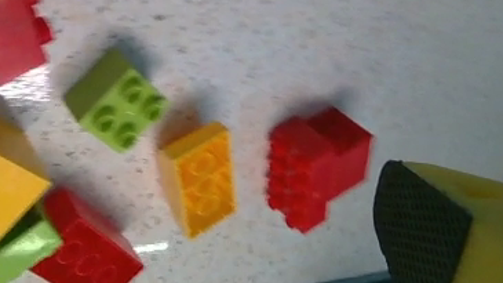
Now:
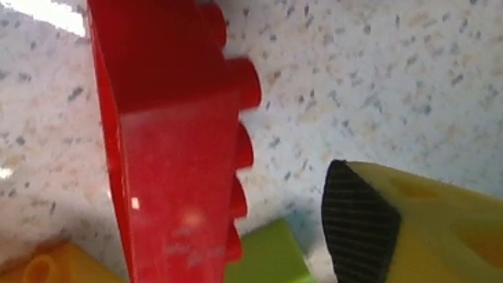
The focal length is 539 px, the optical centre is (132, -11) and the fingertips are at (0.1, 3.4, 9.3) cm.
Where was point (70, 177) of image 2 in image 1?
out of view
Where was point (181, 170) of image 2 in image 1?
out of view
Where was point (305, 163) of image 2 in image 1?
out of view
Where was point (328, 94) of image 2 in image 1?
out of view
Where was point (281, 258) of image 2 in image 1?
[115, 69]
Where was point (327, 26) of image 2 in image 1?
out of view
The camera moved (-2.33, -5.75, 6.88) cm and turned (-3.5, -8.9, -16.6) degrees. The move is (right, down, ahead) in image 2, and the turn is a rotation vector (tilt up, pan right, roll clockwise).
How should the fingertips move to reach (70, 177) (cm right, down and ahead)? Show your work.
Same point in image 1: out of view, so can't triangulate
Depth by eye ≈ 13.2 cm
Right of the camera = (x - centre x) × depth / focal length = (70 - 132) × 13.2 / 539 = -1.5 cm
Down from the camera = (y - centre y) × depth / focal length = (177 - (-11)) × 13.2 / 539 = 4.6 cm
From the fingertips = (right, down, depth) - fingertips = (-1.5, 4.6, 13.2) - (0.1, 3.4, 9.3) = (-1.6, 1.2, 3.9) cm
Would closing now pinch that exact spot? no
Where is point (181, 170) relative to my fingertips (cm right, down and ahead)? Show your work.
Same point in image 1: out of view, so can't triangulate
Depth by eye ≈ 8.8 cm
Right of the camera = (x - centre x) × depth / focal length = (181 - 132) × 8.8 / 539 = 0.8 cm
Down from the camera = (y - centre y) × depth / focal length = (170 - (-11)) × 8.8 / 539 = 3.0 cm
From the fingertips = (right, down, depth) - fingertips = (0.8, 3.0, 8.8) - (0.1, 3.4, 9.3) = (0.7, -0.4, -0.5) cm
Would closing now pinch that exact spot? yes
